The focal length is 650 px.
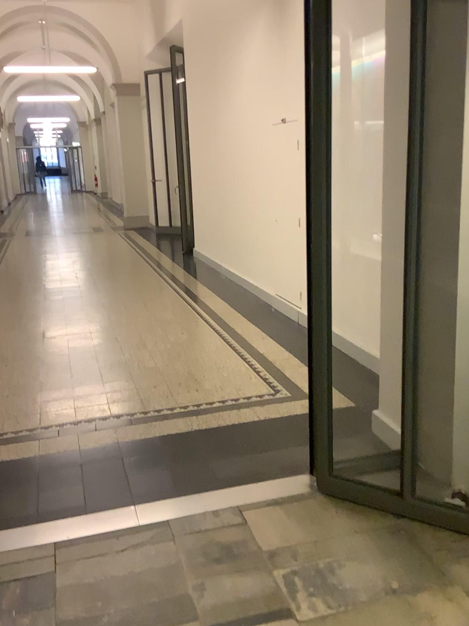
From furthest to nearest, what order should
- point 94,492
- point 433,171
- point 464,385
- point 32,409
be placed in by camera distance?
point 32,409 > point 94,492 > point 464,385 > point 433,171

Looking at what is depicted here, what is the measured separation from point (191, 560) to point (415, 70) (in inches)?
77.5

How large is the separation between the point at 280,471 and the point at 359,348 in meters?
1.70

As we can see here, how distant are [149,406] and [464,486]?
6.52 ft

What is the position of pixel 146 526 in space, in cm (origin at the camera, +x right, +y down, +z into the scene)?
(-36, 87, 269)

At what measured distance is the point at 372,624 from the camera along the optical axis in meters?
2.08

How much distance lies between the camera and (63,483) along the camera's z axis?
306cm

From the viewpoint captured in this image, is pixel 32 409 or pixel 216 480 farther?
pixel 32 409

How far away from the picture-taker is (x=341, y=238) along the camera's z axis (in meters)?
4.57

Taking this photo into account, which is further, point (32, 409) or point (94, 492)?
point (32, 409)

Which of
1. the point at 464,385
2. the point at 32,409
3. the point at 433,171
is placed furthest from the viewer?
the point at 32,409

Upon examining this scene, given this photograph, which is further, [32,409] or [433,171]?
[32,409]

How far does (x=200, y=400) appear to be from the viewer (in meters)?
4.06

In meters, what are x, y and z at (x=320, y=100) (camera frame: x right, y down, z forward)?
(0.34, -0.83, 2.52)

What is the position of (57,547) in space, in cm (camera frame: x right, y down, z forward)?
(-69, 91, 256)

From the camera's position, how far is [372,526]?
2.63 m

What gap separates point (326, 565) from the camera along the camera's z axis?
2383 mm

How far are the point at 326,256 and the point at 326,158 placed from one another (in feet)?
1.38

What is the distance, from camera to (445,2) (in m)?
2.39

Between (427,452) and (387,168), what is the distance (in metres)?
1.26

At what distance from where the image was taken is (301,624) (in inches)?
82.5

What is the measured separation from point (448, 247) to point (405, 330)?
416 millimetres

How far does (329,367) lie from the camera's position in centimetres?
296
